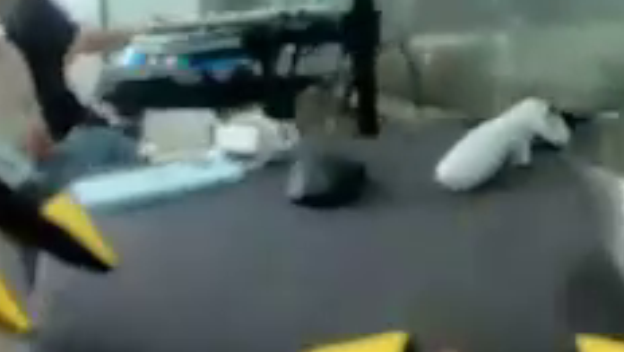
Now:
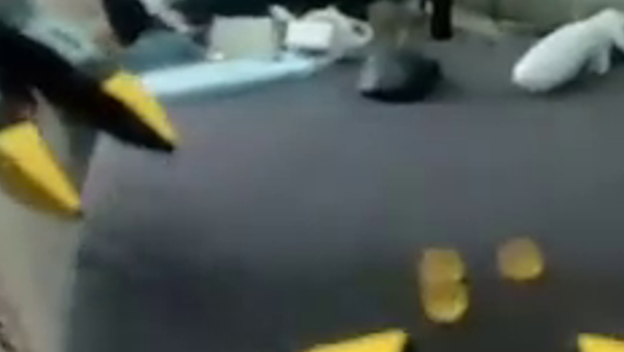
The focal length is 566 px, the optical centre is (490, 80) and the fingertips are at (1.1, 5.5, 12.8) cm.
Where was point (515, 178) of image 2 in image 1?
[441, 283]
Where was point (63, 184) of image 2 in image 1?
[11, 305]
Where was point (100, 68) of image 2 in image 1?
[38, 190]
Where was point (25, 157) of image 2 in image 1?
out of view
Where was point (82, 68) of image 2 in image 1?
[20, 191]
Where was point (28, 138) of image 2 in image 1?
out of view
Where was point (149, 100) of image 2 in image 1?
[86, 224]
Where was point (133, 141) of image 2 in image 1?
[73, 260]
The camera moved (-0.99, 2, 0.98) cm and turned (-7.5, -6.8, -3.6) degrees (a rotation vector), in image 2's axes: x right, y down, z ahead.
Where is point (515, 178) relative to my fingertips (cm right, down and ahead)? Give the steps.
Match in image 1: (441, 283)
Lens distortion: too large to triangulate
Estimated depth ~ 30.8 cm
Right of the camera = (x - centre x) * depth / focal length = (515 - 490) * 30.8 / 566 = 1.4 cm
Down from the camera = (y - centre y) * depth / focal length = (178 - 80) * 30.8 / 566 = 5.3 cm
Offset = (right, down, depth) - fingertips = (1.4, 5.3, 30.8) - (1.1, 5.5, 12.8) = (0.3, -0.2, 18.0) cm
Between the fingers? no
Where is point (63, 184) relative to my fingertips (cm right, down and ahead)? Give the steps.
Match in image 1: (11, 305)
Lens distortion: too large to triangulate
Estimated depth ~ 17.1 cm
Right of the camera ~ -16.6 cm
Down from the camera ~ 4.0 cm
Offset = (right, down, depth) - fingertips = (-16.6, 4.0, 17.1) - (1.1, 5.5, 12.8) = (-17.7, -1.5, 4.3) cm
Between the fingers? no
